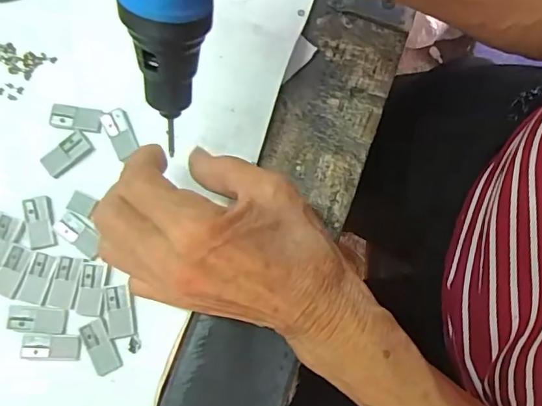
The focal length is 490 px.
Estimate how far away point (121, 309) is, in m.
0.253
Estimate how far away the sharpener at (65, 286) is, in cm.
25.8
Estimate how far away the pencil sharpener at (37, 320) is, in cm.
25.4
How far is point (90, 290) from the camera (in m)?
0.255
